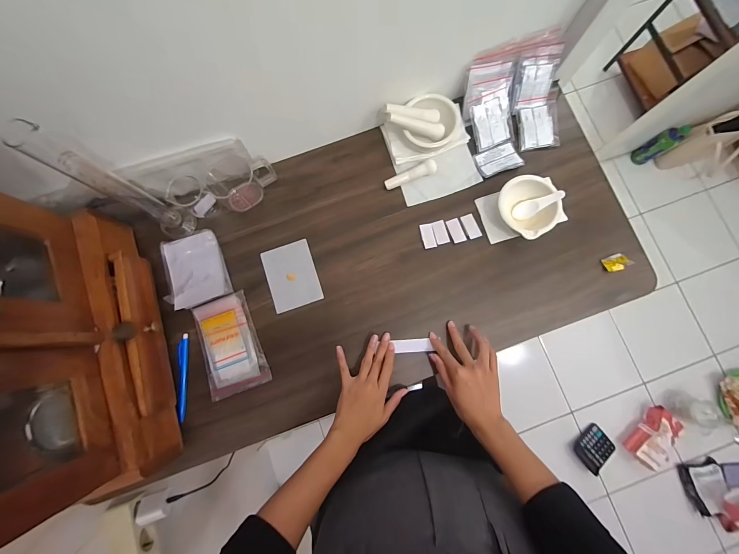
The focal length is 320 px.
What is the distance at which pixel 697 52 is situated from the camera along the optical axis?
1.227 meters

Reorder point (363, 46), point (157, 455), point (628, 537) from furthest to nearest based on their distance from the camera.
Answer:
point (628, 537)
point (363, 46)
point (157, 455)

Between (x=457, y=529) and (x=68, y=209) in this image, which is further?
(x=68, y=209)

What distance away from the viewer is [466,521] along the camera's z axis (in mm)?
358

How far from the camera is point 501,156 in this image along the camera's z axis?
1.880 ft

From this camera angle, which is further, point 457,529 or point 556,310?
point 556,310

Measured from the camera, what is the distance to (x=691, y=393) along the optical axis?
1197mm

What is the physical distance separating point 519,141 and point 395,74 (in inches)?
9.83

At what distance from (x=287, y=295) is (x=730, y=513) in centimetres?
176.0

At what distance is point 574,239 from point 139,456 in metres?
0.718

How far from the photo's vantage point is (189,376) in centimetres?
52.9

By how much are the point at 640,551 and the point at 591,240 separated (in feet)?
4.424

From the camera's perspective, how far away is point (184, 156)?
0.482 meters

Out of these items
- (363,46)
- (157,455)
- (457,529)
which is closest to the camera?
(457,529)

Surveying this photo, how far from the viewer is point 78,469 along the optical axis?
34.5 cm

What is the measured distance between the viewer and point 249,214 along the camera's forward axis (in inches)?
22.50

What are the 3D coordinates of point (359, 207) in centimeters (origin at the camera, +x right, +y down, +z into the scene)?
(-1.8, -12.4, 56.7)

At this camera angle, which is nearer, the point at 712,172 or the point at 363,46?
the point at 363,46

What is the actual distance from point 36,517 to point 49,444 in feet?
0.748

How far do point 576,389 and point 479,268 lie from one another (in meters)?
1.048

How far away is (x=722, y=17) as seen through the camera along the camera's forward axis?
1008mm

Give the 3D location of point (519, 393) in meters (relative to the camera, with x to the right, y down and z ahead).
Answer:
(0.637, 0.494, 1.348)

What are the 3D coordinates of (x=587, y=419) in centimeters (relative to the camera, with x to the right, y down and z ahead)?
(84.2, 55.1, 122.7)
